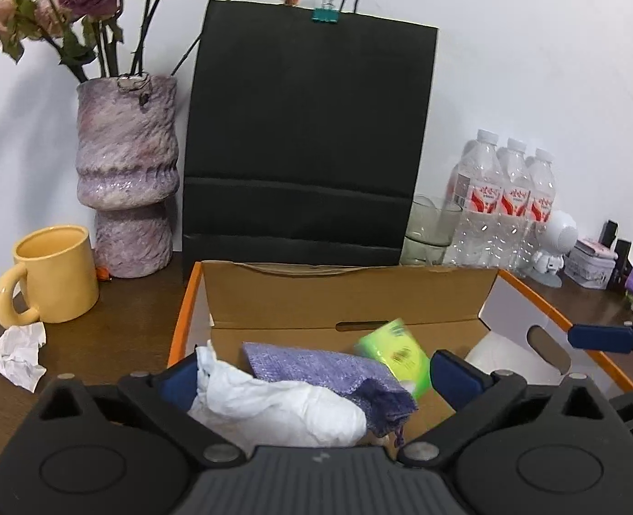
> Can you tell how far the black paper bag located at (x=306, y=141) is from the camera? In millimeters, please. A rough figure will do.
345mm
> In this picture, how far from the camera is point (x=309, y=2)? In millimeters, please. A rough figure will do.
365mm
> Find out if the orange-rimmed cardboard box located at (x=347, y=292) is farther than 100mm from the camera
yep
> How far is the black paper bag located at (x=306, y=141) away from the yellow mug located at (x=48, y=278)? In millimeters, please. A rough figure will do.
301mm
